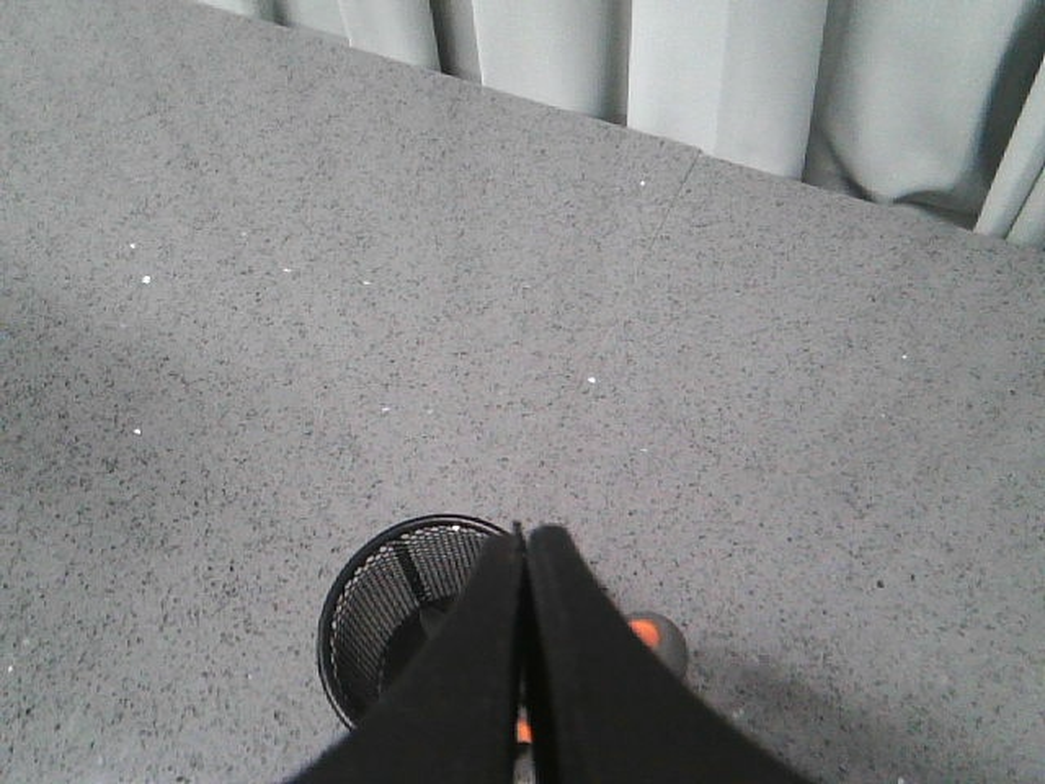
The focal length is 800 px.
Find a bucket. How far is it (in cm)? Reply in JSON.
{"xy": [394, 618], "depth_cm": 37.6}
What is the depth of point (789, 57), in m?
0.494
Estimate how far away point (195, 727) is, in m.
0.366
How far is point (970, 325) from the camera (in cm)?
47.7
